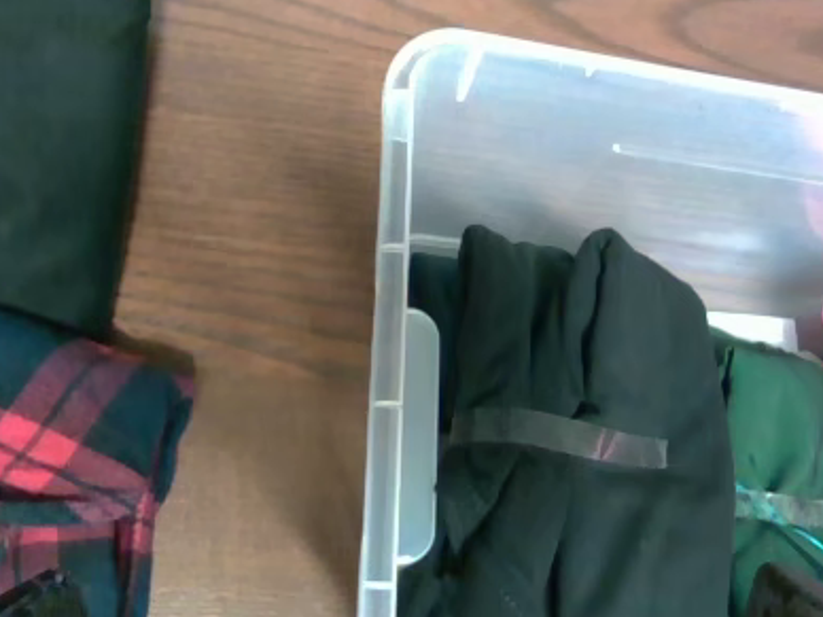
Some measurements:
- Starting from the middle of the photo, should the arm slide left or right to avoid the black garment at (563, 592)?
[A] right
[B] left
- B
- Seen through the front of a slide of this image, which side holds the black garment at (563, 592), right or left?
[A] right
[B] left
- A
